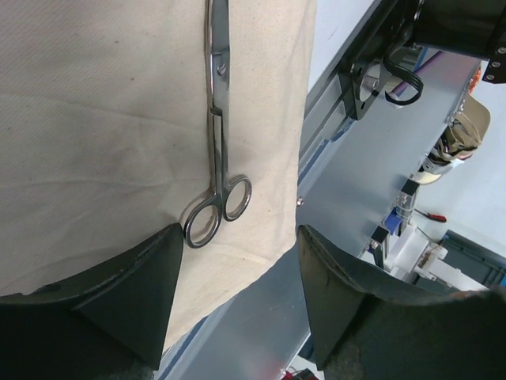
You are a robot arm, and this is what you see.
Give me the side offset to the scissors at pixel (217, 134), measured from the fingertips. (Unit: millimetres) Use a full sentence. The side-to-side move that centers the gripper on the scissors at pixel (217, 134) is 10 mm to the left.
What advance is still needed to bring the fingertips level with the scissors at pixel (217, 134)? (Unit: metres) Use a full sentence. The approach depth from the fingertips to the scissors at pixel (217, 134) is about 0.027 m.
